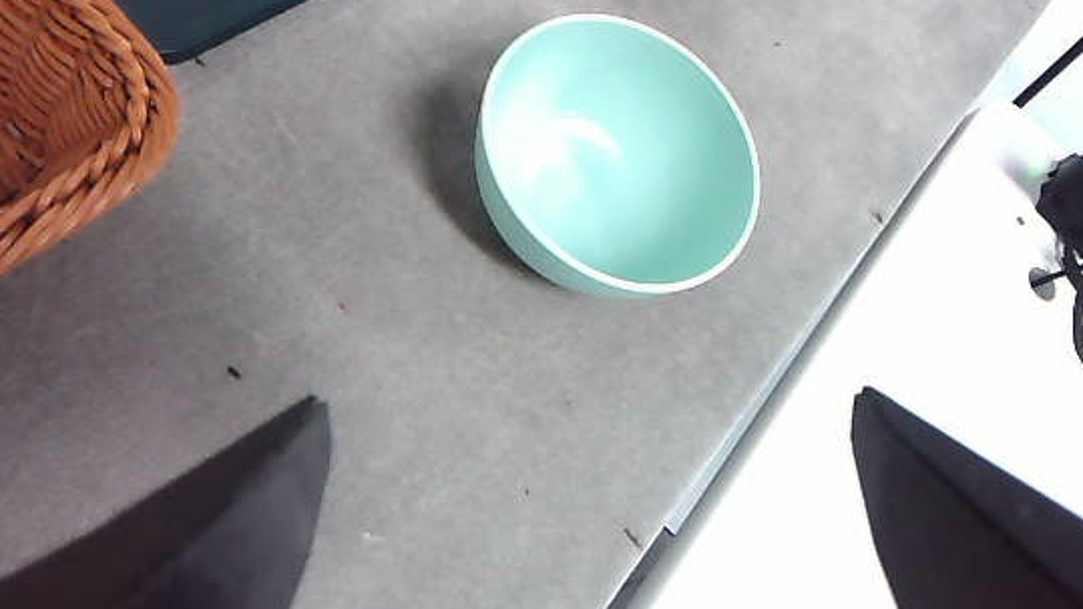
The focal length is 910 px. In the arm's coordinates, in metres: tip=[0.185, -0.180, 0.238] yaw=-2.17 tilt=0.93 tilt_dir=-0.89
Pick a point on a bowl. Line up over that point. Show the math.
Bowl: at (621, 159)
Spot straight below the gripper: (355, 600)
Offset right in the image: about 0.096 m
Offset up in the image: about 0.186 m
Image right, in the arm's axes = (cos(yaw), sin(yaw)) = (cos(-2.17), sin(-2.17)) = (-0.564, -0.826)
Image up, in the arm's axes = (-sin(yaw), cos(yaw)) = (0.826, -0.564)
Move = offset right * image right + offset up * image up = 0.096 * (-0.564, -0.826) + 0.186 * (0.826, -0.564) = (0.099, -0.184) m
Goal = tip + move = (0.185, -0.180) + (0.099, -0.184) = (0.284, -0.364) m
Length of the move = sqrt(0.099^2 + (-0.184)^2) = 0.209 m
Already lined up (within 0.02 m)? 0.209 >= 0.02, so no
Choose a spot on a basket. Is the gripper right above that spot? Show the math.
Basket: at (27, 77)
Spot straight below the gripper: (355, 600)
Offset right in the image: about -0.129 m
Offset up in the image: about 0.146 m
Image right, in the arm's axes = (cos(yaw), sin(yaw)) = (cos(-2.17), sin(-2.17)) = (-0.564, -0.826)
Image up, in the arm's axes = (-sin(yaw), cos(yaw)) = (0.826, -0.564)
Move = offset right * image right + offset up * image up = -0.129 * (-0.564, -0.826) + 0.146 * (0.826, -0.564) = (0.193, 0.024) m
Goal = tip + move = (0.185, -0.180) + (0.193, 0.024) = (0.378, -0.156) m
Length of the move = sqrt(0.193^2 + 0.024^2) = 0.194 m
Lined up (within 0.02 m)? 0.194 >= 0.02, so no
